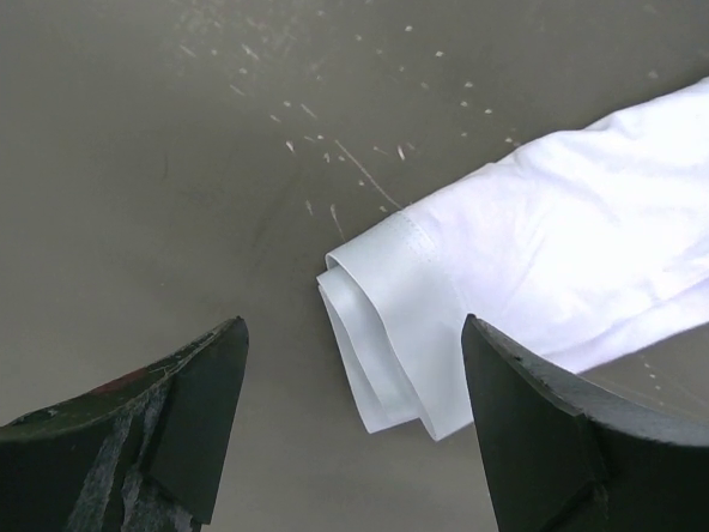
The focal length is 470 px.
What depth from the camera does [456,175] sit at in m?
0.183

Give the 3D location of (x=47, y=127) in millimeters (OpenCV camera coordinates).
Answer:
(-98, -44, 151)

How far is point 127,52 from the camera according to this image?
14.9cm

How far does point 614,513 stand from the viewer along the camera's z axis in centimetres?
6.2

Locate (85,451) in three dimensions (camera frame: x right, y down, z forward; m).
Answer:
(-0.035, 0.024, 0.062)

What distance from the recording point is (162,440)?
0.281 ft

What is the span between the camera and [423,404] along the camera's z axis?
159 mm

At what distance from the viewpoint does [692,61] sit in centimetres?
18.7

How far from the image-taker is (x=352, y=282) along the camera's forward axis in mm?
160

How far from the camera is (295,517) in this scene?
0.218 metres

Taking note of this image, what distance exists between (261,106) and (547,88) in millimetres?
109

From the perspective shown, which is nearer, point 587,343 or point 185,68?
point 185,68

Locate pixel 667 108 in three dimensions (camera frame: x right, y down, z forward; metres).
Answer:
(0.115, -0.058, 0.169)

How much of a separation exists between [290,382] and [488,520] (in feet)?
0.453

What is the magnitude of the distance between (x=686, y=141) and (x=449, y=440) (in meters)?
0.161

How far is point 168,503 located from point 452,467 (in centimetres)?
17.0

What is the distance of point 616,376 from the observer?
230mm

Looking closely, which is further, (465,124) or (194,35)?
(465,124)

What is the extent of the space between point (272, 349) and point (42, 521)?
132mm

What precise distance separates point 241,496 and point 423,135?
0.173 m

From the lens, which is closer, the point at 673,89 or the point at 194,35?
the point at 194,35
